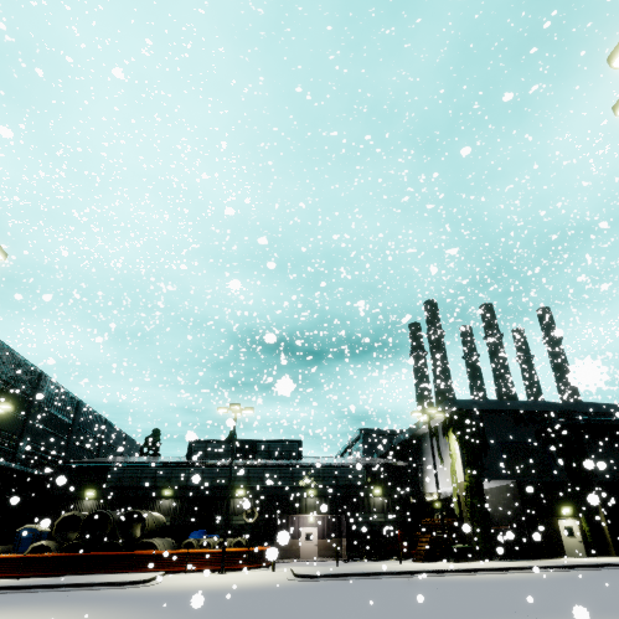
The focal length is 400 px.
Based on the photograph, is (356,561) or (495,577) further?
(356,561)

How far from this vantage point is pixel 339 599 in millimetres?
13186

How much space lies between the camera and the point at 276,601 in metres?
13.3

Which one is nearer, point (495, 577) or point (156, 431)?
point (495, 577)

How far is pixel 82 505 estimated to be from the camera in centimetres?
3185

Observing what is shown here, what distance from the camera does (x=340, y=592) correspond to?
586 inches

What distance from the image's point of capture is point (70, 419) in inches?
1600

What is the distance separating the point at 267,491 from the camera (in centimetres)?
3353

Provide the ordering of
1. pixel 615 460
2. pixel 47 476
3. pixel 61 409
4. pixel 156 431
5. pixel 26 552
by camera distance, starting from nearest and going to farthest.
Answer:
1. pixel 26 552
2. pixel 615 460
3. pixel 47 476
4. pixel 61 409
5. pixel 156 431

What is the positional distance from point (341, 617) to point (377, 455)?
37.8m

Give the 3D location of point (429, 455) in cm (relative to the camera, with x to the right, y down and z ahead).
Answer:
(1067, 1302, 3350)

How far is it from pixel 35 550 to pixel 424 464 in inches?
1165

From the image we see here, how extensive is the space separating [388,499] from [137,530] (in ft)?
67.4

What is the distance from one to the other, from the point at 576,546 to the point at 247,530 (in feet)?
80.4

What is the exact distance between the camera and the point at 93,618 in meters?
11.4

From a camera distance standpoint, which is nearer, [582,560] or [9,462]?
[582,560]

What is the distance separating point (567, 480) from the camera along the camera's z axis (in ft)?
90.1

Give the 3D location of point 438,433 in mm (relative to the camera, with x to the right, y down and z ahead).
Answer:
(10871, 10515, 31951)

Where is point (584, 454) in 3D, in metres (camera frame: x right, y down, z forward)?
(20.72, 11.00, 28.00)

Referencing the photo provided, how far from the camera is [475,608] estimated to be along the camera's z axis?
1091 centimetres

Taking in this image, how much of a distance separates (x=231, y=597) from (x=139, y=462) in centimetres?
2261

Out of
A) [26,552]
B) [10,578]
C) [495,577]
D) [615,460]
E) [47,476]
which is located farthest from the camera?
[47,476]

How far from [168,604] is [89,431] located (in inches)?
1478
